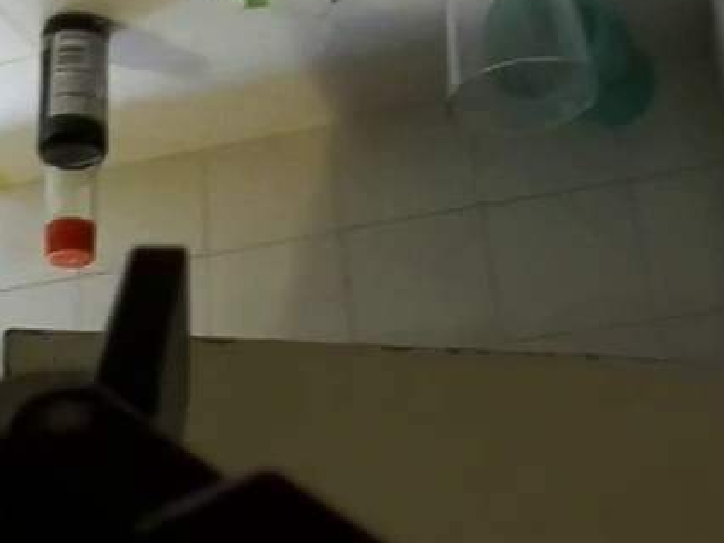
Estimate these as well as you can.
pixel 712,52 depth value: 37 in.
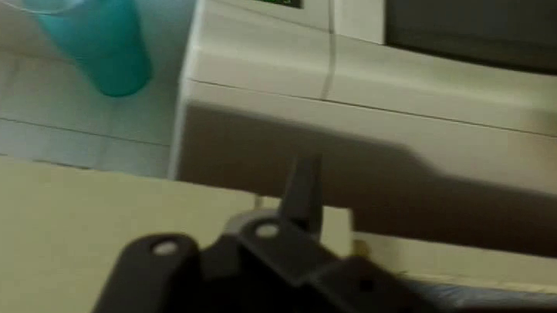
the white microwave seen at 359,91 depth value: 13 in.
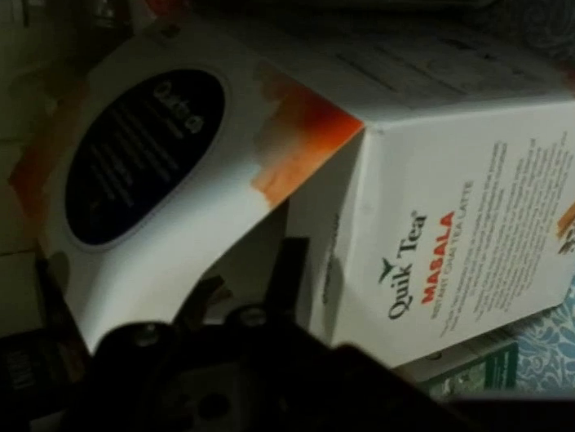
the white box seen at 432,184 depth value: 7 in.
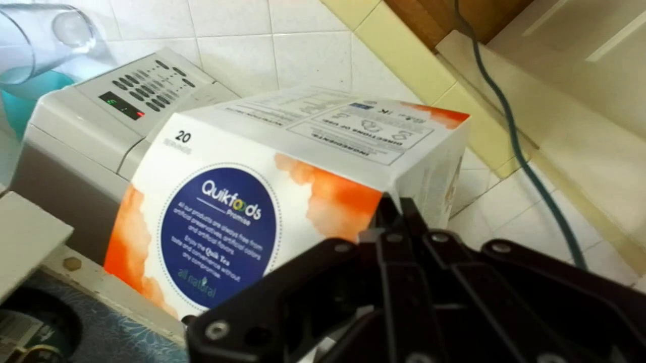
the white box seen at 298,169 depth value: 7 in.
